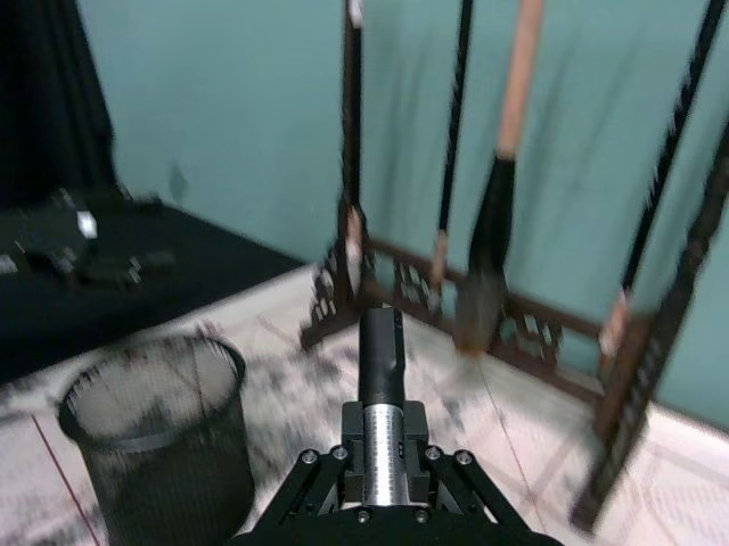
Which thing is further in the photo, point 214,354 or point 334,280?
point 334,280

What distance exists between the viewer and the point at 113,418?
0.870ft

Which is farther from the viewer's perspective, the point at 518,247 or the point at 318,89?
the point at 318,89

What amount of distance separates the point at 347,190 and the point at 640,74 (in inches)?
8.89

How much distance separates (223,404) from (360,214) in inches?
8.04

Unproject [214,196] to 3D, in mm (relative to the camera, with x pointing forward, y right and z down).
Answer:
(719, -236, -124)

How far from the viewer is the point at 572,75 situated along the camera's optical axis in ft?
1.11

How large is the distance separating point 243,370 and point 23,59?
887 mm

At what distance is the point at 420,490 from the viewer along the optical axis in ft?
0.47

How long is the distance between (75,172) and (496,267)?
0.89m

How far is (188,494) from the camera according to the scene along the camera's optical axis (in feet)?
0.71

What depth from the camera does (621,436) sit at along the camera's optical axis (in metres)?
0.25

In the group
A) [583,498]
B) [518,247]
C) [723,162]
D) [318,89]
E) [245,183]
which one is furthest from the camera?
[245,183]

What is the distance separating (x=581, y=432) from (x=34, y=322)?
1.677ft

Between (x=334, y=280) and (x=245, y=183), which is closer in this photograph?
(x=334, y=280)

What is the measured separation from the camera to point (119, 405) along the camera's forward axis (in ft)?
0.88

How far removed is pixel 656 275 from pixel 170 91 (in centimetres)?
70.5

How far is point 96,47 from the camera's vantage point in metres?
0.81

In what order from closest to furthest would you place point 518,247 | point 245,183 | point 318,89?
point 518,247 < point 318,89 < point 245,183

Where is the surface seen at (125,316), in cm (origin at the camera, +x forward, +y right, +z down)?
(46.1, -24.4, 4.5)

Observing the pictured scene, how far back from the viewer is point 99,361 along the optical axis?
249 mm

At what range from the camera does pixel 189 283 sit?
0.53m

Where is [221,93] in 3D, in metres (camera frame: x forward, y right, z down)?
(0.624, -0.196, -0.252)
